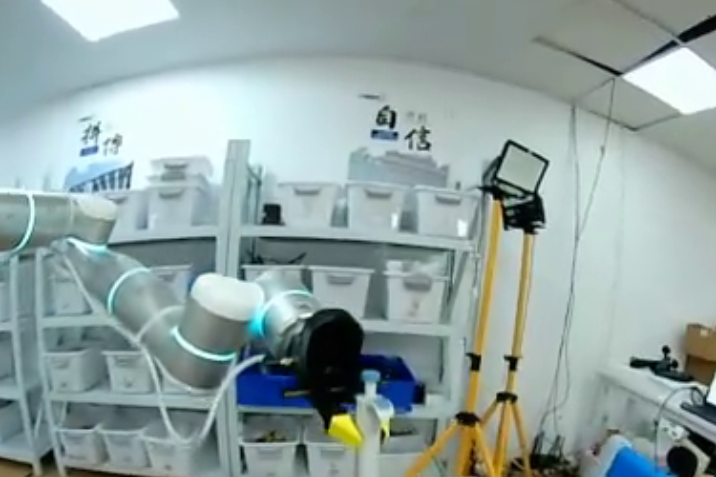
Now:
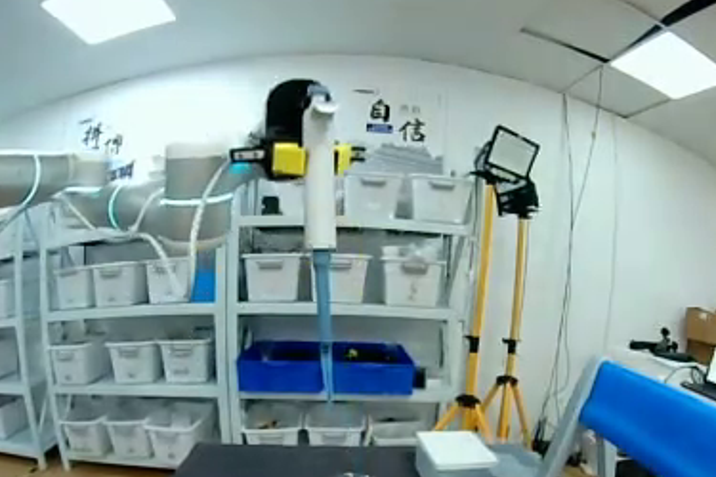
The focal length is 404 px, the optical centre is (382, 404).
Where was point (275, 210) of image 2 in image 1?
[277, 220]
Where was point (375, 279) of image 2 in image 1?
[377, 294]
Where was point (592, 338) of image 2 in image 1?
[593, 355]
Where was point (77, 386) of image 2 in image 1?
[73, 393]
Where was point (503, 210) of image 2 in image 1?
[508, 225]
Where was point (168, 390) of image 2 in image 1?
[166, 400]
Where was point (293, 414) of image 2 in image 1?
[290, 427]
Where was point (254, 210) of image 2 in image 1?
[255, 219]
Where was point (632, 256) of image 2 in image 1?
[635, 271]
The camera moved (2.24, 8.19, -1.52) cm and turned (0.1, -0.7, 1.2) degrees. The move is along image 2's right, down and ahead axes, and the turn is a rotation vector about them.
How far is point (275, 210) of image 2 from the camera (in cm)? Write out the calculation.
In image 1: (277, 220)
Lens distortion: too large to triangulate
Estimated depth ≈ 188.7 cm
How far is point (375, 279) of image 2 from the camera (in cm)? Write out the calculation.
In image 1: (377, 294)
Lens distortion: small
Corrected for the turn = (377, 294) rotated by (-0.1, 0.7, -1.2) degrees = (380, 295)
Shift in y = 295 - 279 = 16 px
Pixels from centre = 295 - 404 = -109 px
Depth = (focal length × move down - pixels from centre × move ahead) / shift = (404 × 8.19 - (-109) × (-1.52)) / 16 = (3308.76 - 165.68) / 16 = 3143.08 / 16 = 196.4 cm
